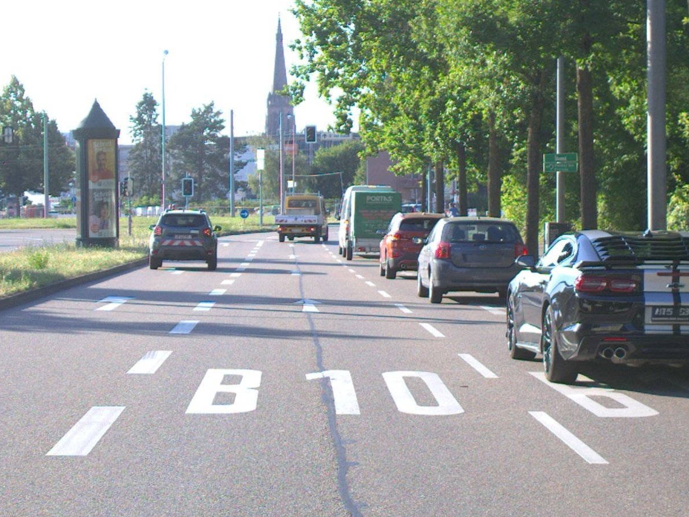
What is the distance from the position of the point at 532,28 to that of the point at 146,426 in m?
24.8

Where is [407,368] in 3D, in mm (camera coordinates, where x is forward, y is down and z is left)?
(18646, 1036, -597)

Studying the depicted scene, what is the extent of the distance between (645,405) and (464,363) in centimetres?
408

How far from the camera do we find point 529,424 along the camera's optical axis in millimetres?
13941

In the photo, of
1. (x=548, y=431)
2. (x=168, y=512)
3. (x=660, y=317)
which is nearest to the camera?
(x=168, y=512)

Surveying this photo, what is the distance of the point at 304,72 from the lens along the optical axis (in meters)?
62.6

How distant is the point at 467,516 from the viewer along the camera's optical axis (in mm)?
9669

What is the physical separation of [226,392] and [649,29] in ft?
84.6

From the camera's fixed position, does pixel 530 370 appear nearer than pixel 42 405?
No

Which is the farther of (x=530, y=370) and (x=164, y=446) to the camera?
(x=530, y=370)

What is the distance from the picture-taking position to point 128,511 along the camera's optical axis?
32.3 ft

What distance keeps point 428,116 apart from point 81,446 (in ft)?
190

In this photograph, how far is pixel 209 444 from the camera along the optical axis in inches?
491

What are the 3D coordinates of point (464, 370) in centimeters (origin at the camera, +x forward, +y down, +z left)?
(1847, 104, -113)

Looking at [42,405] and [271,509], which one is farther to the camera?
[42,405]

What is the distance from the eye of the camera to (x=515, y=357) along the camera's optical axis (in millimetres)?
20350

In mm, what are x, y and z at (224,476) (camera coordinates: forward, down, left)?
(11151, 1227, 681)

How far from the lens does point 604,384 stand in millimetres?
17121

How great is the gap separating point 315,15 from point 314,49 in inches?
39.1

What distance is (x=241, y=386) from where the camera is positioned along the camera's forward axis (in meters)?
16.5

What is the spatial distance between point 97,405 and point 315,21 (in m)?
44.1

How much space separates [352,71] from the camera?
2280 inches

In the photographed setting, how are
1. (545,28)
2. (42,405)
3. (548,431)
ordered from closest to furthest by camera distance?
(548,431) → (42,405) → (545,28)
